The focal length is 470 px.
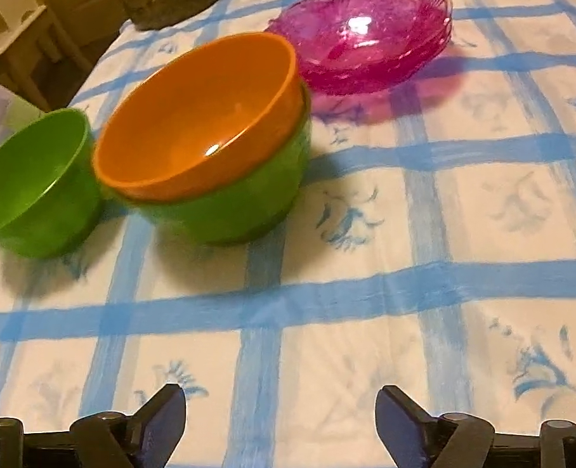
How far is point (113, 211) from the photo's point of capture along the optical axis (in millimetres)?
405

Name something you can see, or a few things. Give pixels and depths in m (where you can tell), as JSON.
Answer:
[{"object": "orange bowl", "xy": [199, 117], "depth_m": 0.361}, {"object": "lone green bowl", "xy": [34, 184]}, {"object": "pink plates", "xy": [363, 30], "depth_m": 0.457}]

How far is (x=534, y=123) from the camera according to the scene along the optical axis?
33.7 centimetres

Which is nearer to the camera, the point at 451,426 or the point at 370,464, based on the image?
the point at 451,426

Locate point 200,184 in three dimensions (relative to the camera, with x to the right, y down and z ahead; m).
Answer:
(-0.048, -0.028, 0.256)

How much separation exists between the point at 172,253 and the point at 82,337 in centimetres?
9.4

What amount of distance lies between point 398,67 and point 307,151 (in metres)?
0.115

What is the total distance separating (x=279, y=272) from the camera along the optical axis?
313 mm

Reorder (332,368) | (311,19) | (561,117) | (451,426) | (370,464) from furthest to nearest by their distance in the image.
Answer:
(311,19) → (561,117) → (332,368) → (370,464) → (451,426)

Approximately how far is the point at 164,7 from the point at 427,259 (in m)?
0.581

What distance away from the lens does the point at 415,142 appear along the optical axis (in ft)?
1.163

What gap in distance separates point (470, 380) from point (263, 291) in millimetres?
142

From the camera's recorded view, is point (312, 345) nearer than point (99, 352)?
Yes

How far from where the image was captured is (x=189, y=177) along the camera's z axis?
0.251 m

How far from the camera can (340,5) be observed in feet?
1.528

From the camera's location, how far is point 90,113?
1.796 feet

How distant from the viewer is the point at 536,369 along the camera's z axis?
0.720 feet

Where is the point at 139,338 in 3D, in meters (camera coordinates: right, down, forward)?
(-0.103, 0.071, 0.310)
